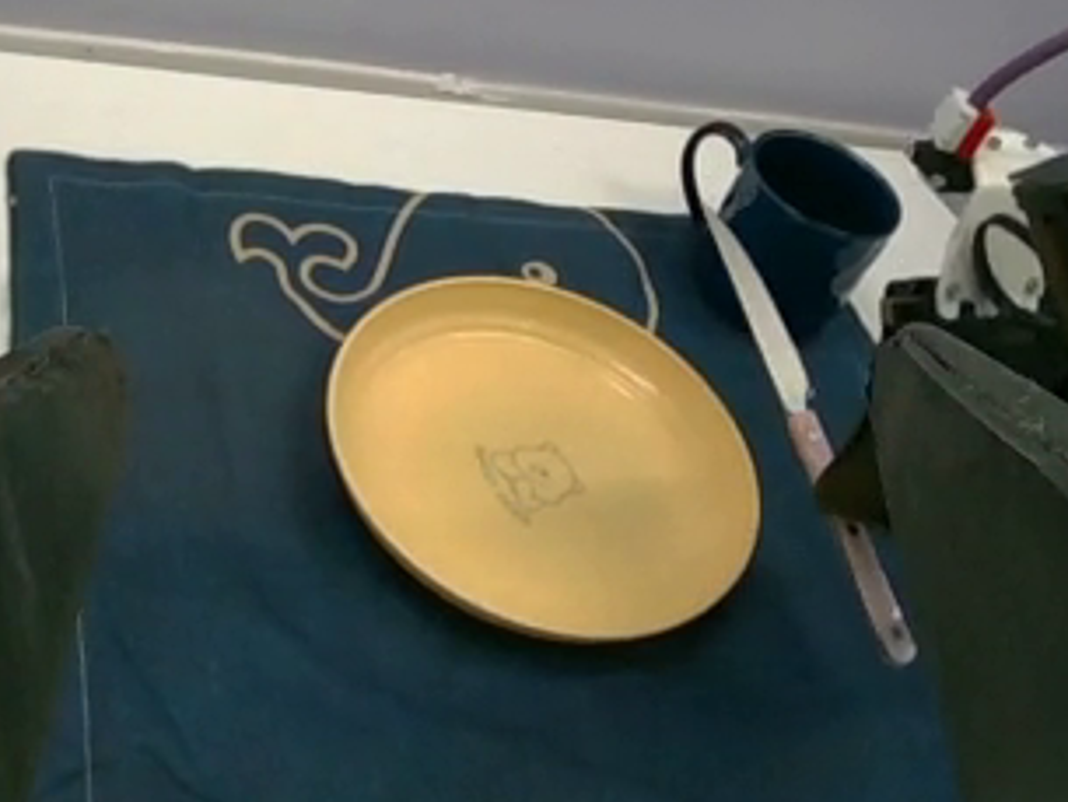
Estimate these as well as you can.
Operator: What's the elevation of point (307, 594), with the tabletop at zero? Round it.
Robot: about 0 cm
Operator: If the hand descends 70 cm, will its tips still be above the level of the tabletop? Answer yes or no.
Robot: no
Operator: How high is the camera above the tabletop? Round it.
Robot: about 45 cm
